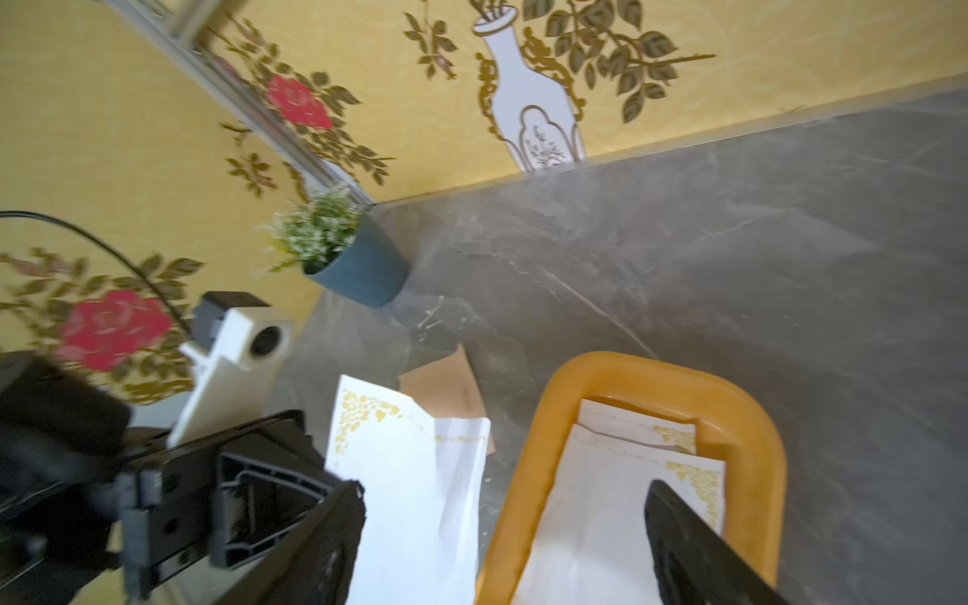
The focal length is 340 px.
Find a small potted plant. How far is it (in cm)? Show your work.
Location: (330, 238)
Edges: (326, 287), (356, 203)
Size in pixels = √((356 − 326)² + (287 − 203)²) = 89 px
Real size ≈ 12.7 cm
Distance = focal length × real size / size in pixels = 340 × 12.7 / 89 = 48.5 cm
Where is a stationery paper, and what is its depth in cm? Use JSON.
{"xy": [620, 423], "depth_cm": 29.8}
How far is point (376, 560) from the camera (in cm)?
18.0
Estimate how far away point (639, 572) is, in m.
0.25
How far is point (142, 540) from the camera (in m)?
0.16
